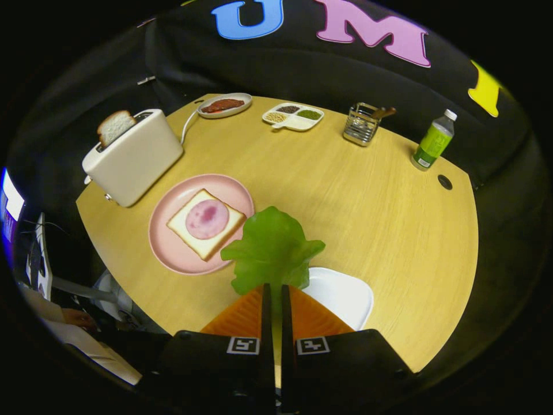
[request] At what distance from the camera does the white tray at pixel x=345, y=295 appear (centimeters)?
[reply] 24.0 centimetres
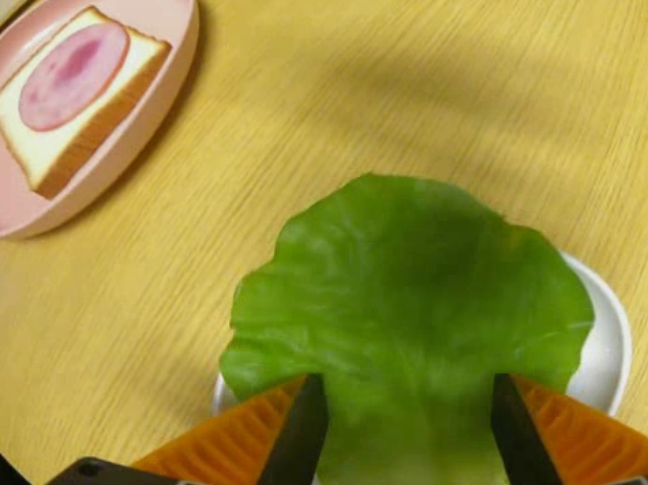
[request] At what distance from the camera does the white tray at pixel x=609, y=352 appear (centimeters)?
[reply] 14.2 centimetres
